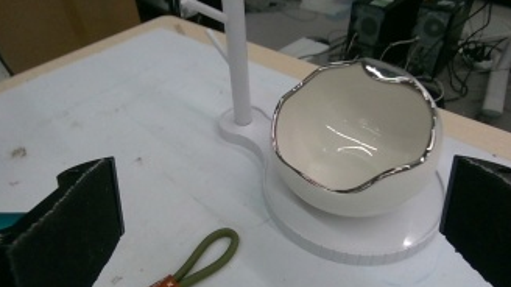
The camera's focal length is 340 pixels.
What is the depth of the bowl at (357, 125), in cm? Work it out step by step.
True span ≈ 12.9 cm
Edge pixels: (356, 61), (356, 216)
Span in the image = 216 − 61 = 155 px
Distance from the camera = focal length × true span / span in the image = 340 × 12.9 / 155 = 28.3 cm
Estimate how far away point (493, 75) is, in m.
1.461
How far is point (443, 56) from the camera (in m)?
1.545
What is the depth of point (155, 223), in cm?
31.7
